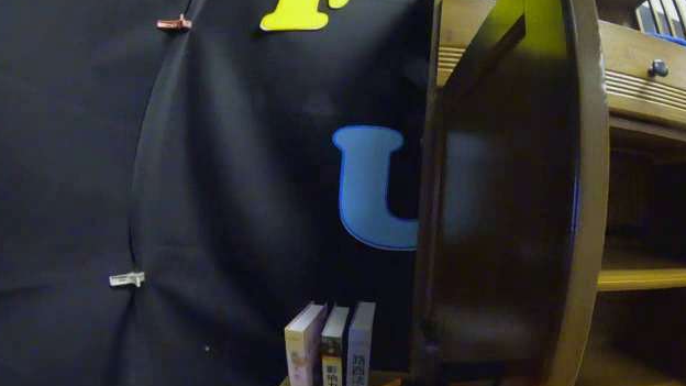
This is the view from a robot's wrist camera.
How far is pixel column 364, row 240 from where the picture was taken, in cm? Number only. 78.5
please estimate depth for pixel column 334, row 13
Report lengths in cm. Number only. 81.6
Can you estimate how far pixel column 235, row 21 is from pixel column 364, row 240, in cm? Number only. 74.1
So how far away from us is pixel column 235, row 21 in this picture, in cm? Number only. 82.7
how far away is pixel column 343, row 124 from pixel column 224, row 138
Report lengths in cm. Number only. 29.3
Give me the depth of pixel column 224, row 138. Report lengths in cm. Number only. 82.1
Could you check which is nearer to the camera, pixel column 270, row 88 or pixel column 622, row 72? pixel column 622, row 72
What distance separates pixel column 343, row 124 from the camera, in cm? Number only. 80.1
